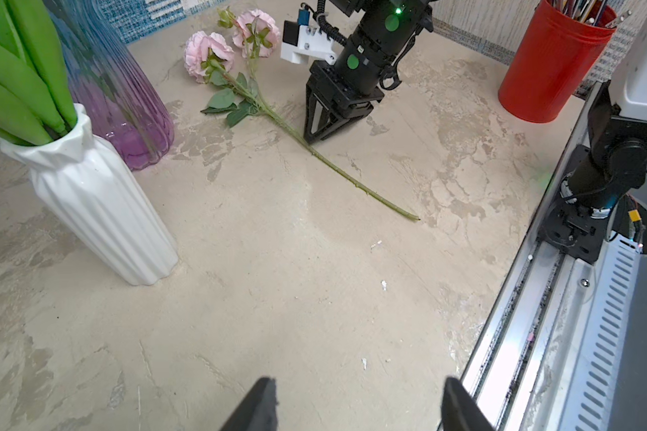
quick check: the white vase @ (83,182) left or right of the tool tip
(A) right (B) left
(B)
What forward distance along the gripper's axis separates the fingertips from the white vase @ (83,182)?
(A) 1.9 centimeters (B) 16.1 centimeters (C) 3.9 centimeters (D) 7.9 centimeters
(B)
